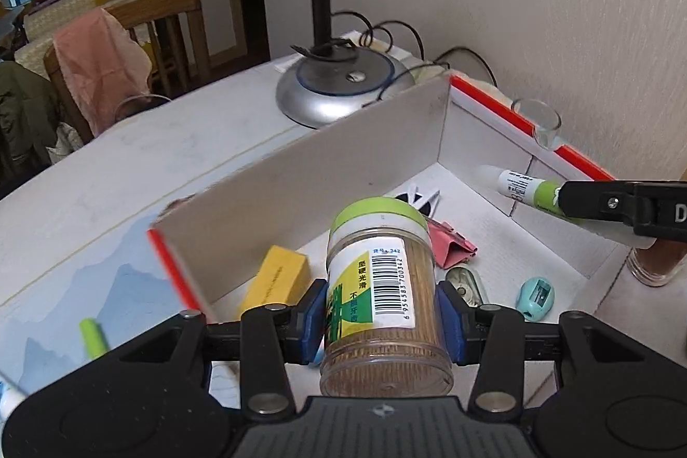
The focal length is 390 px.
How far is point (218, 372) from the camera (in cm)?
25.7
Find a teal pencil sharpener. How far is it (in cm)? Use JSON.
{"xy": [535, 300], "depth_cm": 29.5}
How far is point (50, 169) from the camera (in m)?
0.391
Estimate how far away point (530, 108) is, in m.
0.376
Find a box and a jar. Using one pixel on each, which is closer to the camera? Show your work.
Box: pixel (428, 136), depth ≈ 37.9 cm
Jar: pixel (385, 335), depth ≈ 10.8 cm
Depths: 10.8 < 37.9
Closer: jar
